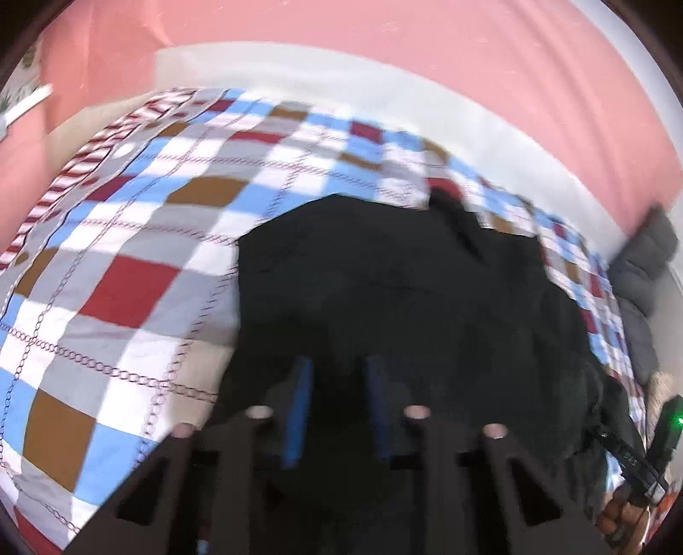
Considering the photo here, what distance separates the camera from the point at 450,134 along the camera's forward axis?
480 millimetres

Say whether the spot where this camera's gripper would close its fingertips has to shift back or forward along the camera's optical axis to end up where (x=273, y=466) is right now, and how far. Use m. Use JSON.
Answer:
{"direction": "back", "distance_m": 0.068}

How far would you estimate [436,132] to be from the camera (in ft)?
1.589

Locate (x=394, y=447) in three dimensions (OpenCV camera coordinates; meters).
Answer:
(0.017, 0.046, 0.067)

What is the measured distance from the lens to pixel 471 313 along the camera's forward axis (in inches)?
8.75

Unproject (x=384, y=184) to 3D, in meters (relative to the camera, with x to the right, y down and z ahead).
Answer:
(0.069, -0.161, 0.359)

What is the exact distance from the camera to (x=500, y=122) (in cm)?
41.8

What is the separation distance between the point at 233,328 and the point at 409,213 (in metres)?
0.213

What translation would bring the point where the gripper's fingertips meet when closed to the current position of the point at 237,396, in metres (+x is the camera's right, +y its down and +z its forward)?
(-0.058, 0.025, 0.006)

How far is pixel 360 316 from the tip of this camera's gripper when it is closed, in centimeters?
5.8

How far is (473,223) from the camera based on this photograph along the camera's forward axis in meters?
0.283

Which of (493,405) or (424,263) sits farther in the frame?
(424,263)

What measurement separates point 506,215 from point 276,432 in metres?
0.591

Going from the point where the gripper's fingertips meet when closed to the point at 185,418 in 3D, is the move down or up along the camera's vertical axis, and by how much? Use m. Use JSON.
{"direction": "down", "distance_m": 0.050}

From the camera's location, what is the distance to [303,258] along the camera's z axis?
0.654 ft

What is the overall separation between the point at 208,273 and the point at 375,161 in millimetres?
331

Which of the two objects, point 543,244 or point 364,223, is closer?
point 364,223

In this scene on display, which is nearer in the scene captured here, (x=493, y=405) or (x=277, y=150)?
(x=493, y=405)

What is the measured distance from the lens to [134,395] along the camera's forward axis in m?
0.135

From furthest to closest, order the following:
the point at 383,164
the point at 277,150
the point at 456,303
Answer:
1. the point at 383,164
2. the point at 277,150
3. the point at 456,303

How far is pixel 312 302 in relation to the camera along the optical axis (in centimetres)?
17.9

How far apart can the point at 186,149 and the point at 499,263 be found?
0.445 meters

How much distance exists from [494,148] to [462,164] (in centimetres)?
11.0

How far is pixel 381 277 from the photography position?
209 millimetres

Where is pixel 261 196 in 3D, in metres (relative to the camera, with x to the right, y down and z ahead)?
(-0.088, -0.113, 0.283)

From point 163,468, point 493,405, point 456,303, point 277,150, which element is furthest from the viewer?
point 277,150

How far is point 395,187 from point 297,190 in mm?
152
